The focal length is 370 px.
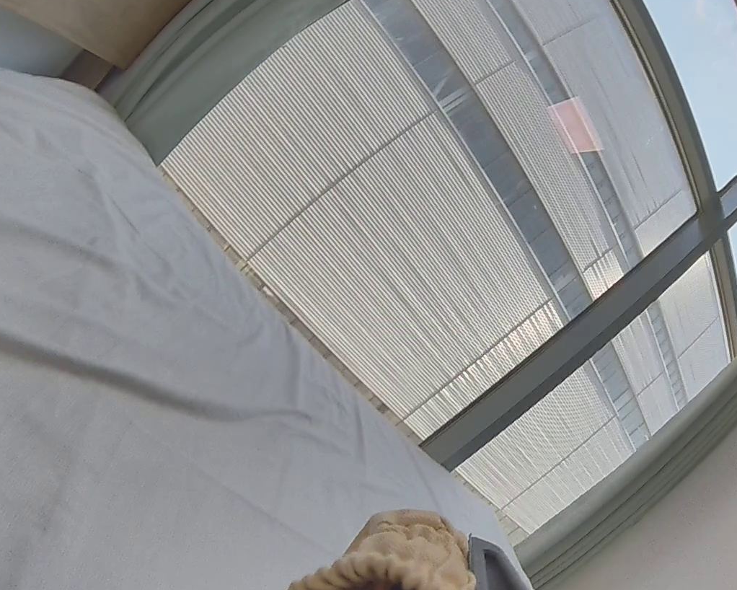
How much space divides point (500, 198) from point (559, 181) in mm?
255

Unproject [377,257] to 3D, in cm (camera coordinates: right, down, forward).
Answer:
(2.7, -12.1, 120.9)

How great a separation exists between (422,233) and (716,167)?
1500 mm

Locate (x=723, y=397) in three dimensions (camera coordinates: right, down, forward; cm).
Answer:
(176.4, 46.7, 128.9)

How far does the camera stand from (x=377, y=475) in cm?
76.3

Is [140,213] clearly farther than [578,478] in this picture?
No

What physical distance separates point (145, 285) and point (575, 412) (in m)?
1.530

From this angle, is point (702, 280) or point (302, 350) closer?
point (302, 350)

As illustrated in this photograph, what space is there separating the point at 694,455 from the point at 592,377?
0.896m

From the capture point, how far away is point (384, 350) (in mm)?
1284

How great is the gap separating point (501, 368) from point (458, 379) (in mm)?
185

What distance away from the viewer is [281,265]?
1166 millimetres

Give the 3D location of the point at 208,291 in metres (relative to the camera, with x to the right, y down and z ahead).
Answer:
(-0.323, -0.012, 0.749)

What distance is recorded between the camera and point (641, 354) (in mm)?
1341

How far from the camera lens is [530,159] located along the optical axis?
119.8 centimetres

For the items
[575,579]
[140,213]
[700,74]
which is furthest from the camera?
[575,579]

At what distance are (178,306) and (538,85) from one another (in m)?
1.272

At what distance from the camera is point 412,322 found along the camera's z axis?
1.278 meters

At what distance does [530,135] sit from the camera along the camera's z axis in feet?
3.864

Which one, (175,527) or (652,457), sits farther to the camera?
(652,457)

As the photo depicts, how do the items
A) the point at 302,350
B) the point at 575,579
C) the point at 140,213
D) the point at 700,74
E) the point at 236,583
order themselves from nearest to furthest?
the point at 236,583
the point at 140,213
the point at 302,350
the point at 700,74
the point at 575,579

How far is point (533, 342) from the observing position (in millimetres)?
1371

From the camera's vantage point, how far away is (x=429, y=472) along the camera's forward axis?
107.1 cm
